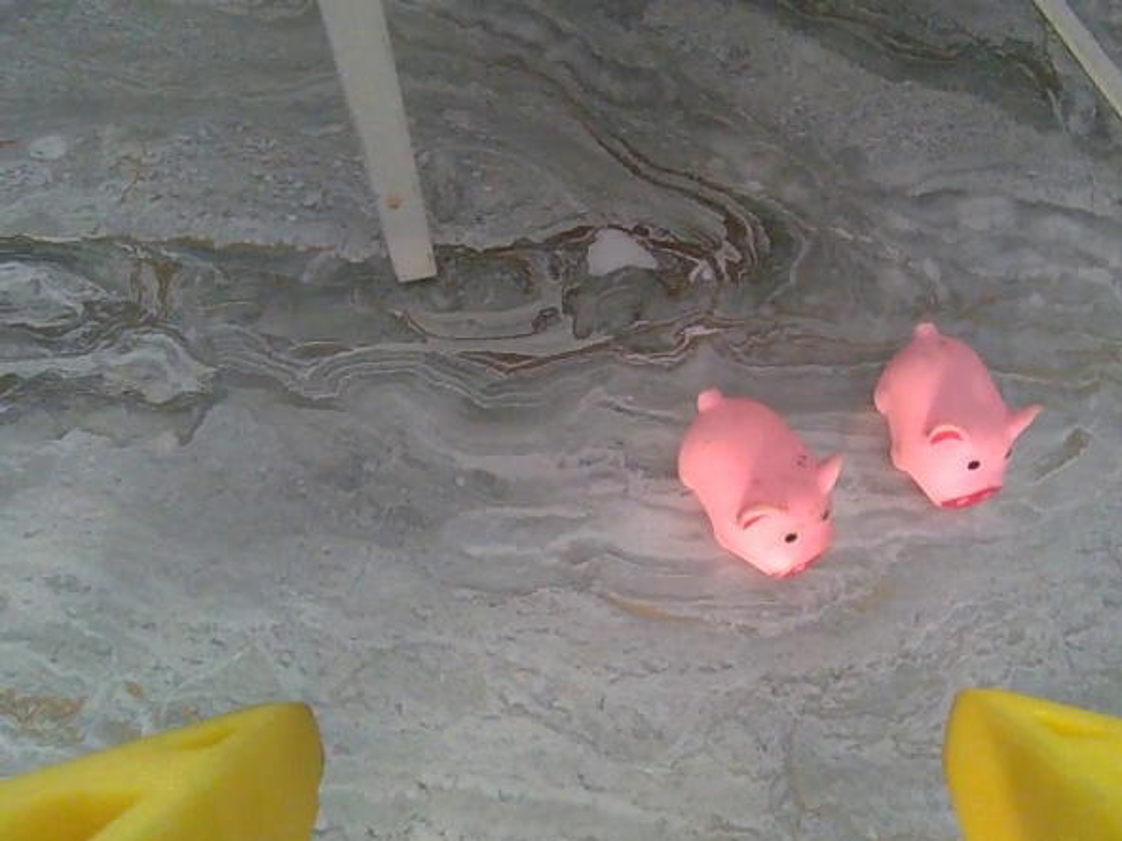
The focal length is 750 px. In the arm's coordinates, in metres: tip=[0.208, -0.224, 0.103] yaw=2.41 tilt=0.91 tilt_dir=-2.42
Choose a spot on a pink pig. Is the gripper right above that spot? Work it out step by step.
Pink pig: at (762, 488)
Spot straight below the gripper: (573, 777)
Gap right in the image ≈ 0.042 m
Gap up in the image ≈ 0.063 m
Image right, in the arm's axes = (cos(yaw), sin(yaw)) = (cos(2.41), sin(2.41)) = (-0.744, 0.668)
Image up, in the arm's axes = (-sin(yaw), cos(yaw)) = (-0.668, -0.744)
Move = gap right * image right + gap up * image up = 0.042 * (-0.744, 0.668) + 0.063 * (-0.668, -0.744) = (-0.073, -0.019) m
Target = tip + move = (0.208, -0.224) + (-0.073, -0.019) = (0.135, -0.243) m
Distance to move = sqrt((-0.073)^2 + (-0.019)^2) = 0.075 m
Lined up (within 0.02 m)? 0.075 >= 0.02, so no
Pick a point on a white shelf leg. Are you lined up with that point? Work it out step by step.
White shelf leg: at (355, 27)
Spot straight below the gripper: (573, 777)
Gap right in the image ≈ -0.054 m
Gap up in the image ≈ 0.133 m
Image right, in the arm's axes = (cos(yaw), sin(yaw)) = (cos(2.41), sin(2.41)) = (-0.744, 0.668)
Image up, in the arm's axes = (-sin(yaw), cos(yaw)) = (-0.668, -0.744)
Move = gap right * image right + gap up * image up = -0.054 * (-0.744, 0.668) + 0.133 * (-0.668, -0.744) = (-0.049, -0.135) m
Target = tip + move = (0.208, -0.224) + (-0.049, -0.135) = (0.159, -0.359) m
Distance to move = sqrt((-0.049)^2 + (-0.135)^2) = 0.144 m
Lined up (within 0.02 m)? 0.144 >= 0.02, so no
